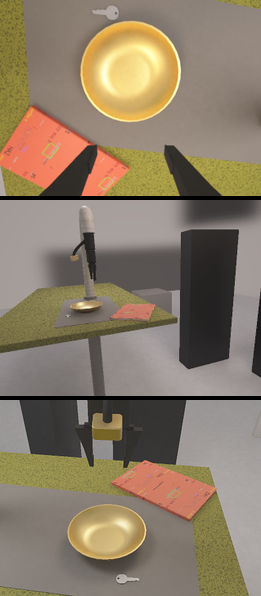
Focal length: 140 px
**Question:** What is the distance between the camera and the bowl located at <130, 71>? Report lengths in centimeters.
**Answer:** About 25.5 cm.

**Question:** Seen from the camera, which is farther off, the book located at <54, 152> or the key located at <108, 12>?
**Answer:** the book

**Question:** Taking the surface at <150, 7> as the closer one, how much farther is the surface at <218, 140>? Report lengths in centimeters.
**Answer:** My estimate is 7.9 cm.

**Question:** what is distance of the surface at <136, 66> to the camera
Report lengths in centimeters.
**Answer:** Depth: 25.3 cm.

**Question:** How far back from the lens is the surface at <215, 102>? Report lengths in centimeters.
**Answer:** That's 28.1 cm.

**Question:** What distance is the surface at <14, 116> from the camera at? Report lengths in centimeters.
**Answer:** Close to 28.3 cm.

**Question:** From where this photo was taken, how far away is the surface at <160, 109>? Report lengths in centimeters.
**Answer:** 24.4 cm or so.

